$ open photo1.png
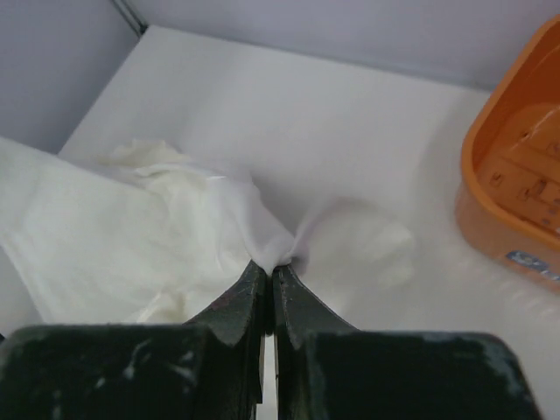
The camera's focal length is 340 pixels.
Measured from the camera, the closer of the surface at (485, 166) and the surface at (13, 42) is the surface at (485, 166).
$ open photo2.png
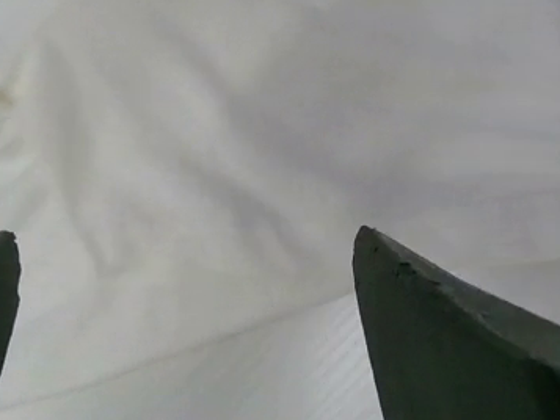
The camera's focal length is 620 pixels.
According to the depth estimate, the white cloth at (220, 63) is 238 mm from the camera.
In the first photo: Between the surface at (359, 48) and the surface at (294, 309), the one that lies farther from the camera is the surface at (359, 48).
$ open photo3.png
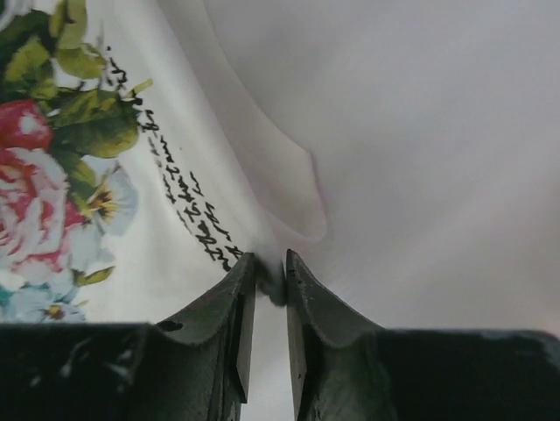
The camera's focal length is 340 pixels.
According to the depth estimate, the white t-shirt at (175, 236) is 162 mm from the camera.
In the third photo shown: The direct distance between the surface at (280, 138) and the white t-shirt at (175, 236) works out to 75 mm.
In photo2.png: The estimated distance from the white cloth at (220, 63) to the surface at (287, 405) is 144 mm.
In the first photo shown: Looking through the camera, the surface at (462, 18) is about 467 mm away.
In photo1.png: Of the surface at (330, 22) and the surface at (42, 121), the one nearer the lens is the surface at (330, 22).
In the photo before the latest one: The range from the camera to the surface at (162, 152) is 247 mm.
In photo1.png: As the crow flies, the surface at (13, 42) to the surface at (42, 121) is 159 mm.
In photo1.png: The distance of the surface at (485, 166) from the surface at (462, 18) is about 206 mm.
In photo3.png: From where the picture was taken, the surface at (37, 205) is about 161 mm away.
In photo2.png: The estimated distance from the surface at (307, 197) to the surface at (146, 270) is 74 mm.
